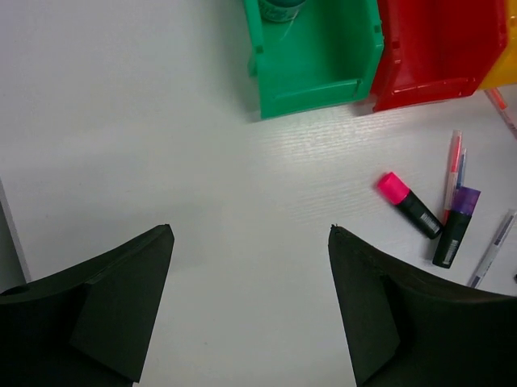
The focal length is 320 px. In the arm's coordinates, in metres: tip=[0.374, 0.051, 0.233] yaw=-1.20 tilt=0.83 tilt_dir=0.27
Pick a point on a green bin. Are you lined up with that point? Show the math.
Green bin: pixel (315, 56)
Spot straight below the gripper: (235, 200)
Gap right in the picture ≈ 0.093 m
Gap up in the picture ≈ 0.165 m
Picture right, in the arm's axes = (cos(yaw), sin(yaw)) = (cos(-1.20), sin(-1.20)) = (0.362, -0.932)
Picture up, in the arm's axes = (-sin(yaw), cos(yaw)) = (0.932, 0.362)
Move = gap right · picture right + gap up · picture up = 0.093 · (0.362, -0.932) + 0.165 · (0.932, 0.362) = (0.187, -0.027) m
Goal = tip + move = (0.374, 0.051) + (0.187, -0.027) = (0.561, 0.024) m
Distance to move = √(0.187² + (-0.027)²) = 0.189 m
Lined up (within 0.02 m)? 0.189 ≥ 0.02, so no
